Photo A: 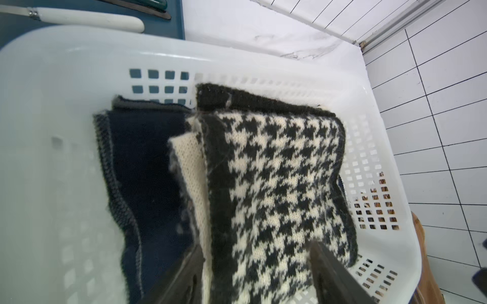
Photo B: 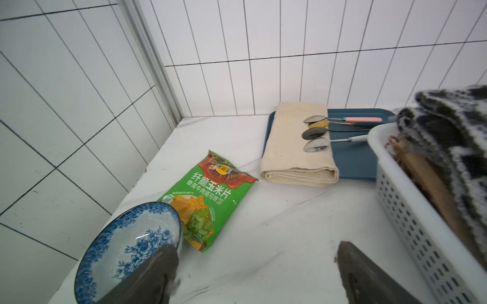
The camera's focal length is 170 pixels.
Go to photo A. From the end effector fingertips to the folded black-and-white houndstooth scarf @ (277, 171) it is 8.3 centimetres.
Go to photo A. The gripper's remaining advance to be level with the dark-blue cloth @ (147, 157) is 5.9 centimetres.
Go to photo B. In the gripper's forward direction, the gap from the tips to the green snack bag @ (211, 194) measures 17.3 centimetres.
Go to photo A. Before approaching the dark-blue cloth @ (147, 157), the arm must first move 8.1 centimetres to the left and 2.1 centimetres up.
